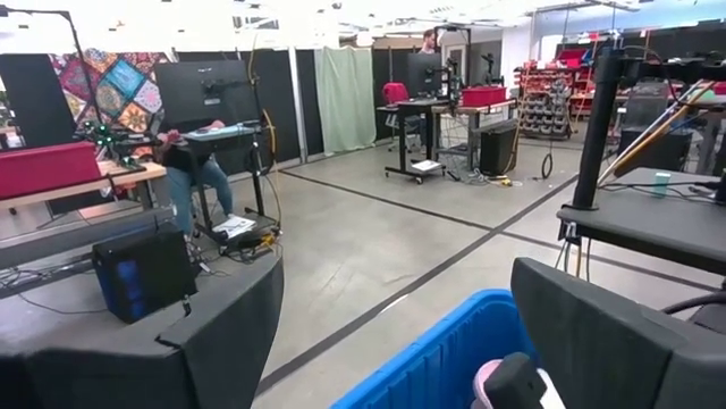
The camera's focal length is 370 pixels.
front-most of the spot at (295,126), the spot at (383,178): the spot at (383,178)
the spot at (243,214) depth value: 3.65 metres
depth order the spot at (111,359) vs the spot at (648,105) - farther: the spot at (648,105)
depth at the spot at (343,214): 3.78 metres
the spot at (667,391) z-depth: 0.06 metres
